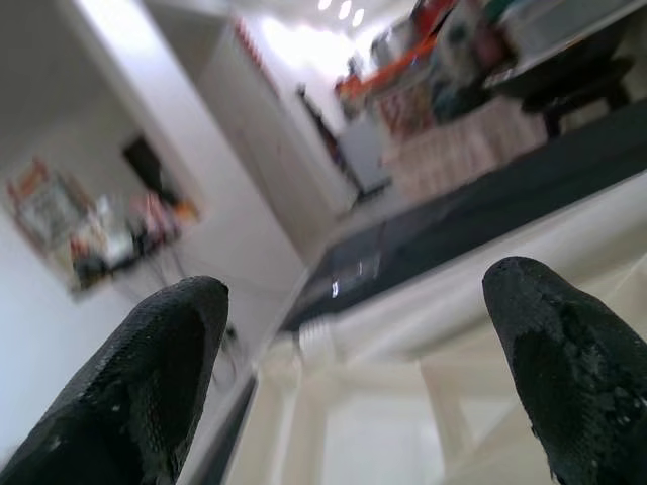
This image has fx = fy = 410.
Find the real distance, not the image one, between the point at (539, 379) and the point at (574, 383).
Answer:
0.4 in
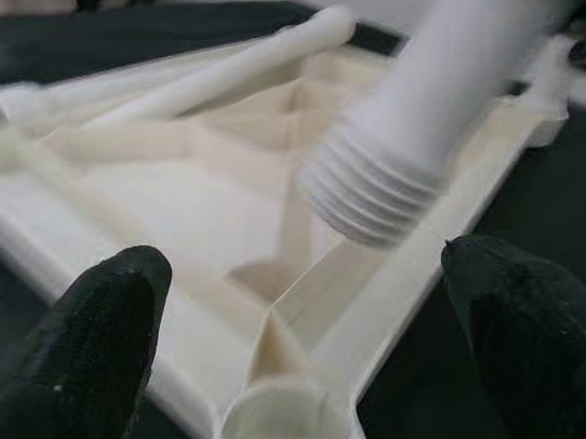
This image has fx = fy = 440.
Find the real distance, not the image one, between the point at (295, 81) and the point at (515, 430).
A: 30.0 in
B: 17.6 in
Answer:
B: 17.6 in
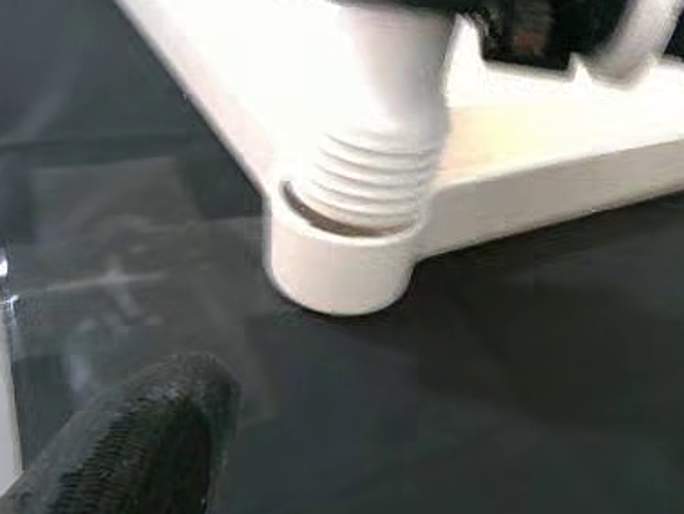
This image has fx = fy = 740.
Find the real distance, not the image one, between the point at (451, 40) and the point at (415, 511).
A: 10.3 in
B: 4.8 in
C: 2.3 in
Answer:
B: 4.8 in
